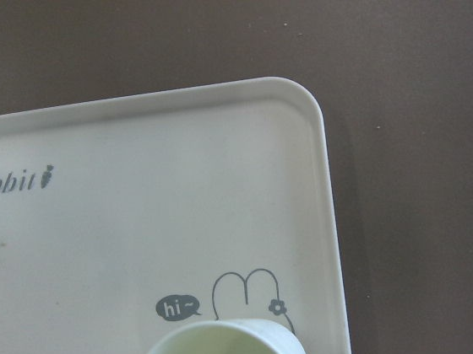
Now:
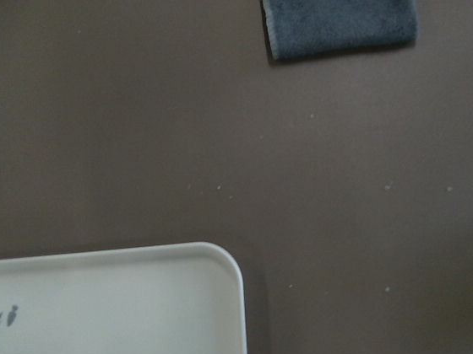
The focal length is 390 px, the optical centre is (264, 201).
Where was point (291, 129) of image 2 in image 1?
out of view
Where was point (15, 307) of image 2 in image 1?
[50, 166]
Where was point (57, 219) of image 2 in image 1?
[97, 69]
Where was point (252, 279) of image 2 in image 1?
[331, 122]
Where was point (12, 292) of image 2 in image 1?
[46, 151]
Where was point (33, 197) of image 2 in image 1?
[68, 47]
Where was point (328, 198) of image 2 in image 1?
[419, 26]
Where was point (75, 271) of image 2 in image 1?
[119, 124]
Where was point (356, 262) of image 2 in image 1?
[458, 96]
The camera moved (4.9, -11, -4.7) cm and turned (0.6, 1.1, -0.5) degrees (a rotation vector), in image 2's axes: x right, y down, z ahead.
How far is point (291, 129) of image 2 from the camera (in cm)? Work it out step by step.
Same point in image 1: out of view, so can't triangulate
Depth ~ 32.3 cm
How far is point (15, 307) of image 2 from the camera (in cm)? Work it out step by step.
Same point in image 1: (50, 166)
Lens distortion: small
With the camera's turn undone = (50, 166) rotated by (-0.6, -1.1, 0.5) degrees = (41, 168)
Shift in y = 168 - 307 = -139 px
Pixels from centre = 168 - 201 = -33 px
Depth = (focal length * move down - pixels from centre * move ahead) / shift = (390 * (-11) - (-33) * (-4.7)) / (-139) = (-4290 - 155.1) / (-139) = -4445.1 / (-139) = 32.0 cm
